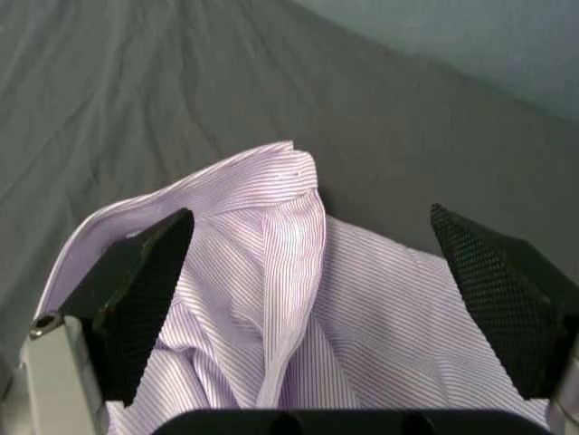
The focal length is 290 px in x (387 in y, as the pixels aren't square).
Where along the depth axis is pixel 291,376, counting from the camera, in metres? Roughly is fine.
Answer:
0.17 m
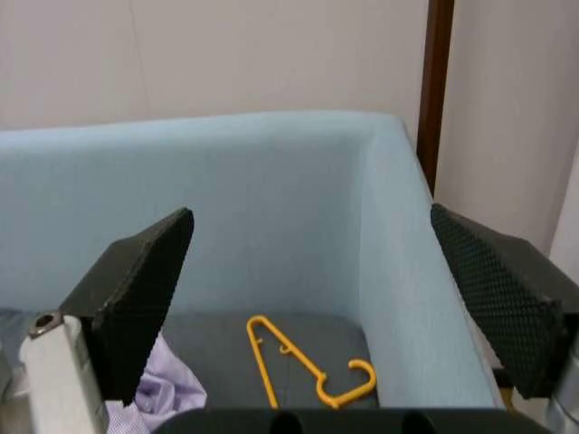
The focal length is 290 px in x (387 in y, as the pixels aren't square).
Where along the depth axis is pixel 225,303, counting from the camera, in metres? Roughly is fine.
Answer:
0.79 m
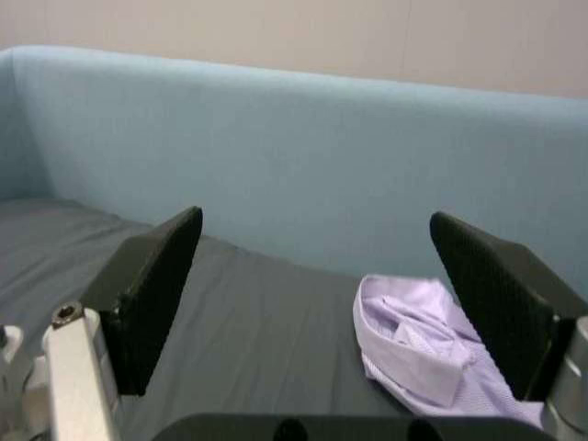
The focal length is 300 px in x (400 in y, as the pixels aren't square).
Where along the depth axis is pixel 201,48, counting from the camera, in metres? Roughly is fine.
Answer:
0.91 m
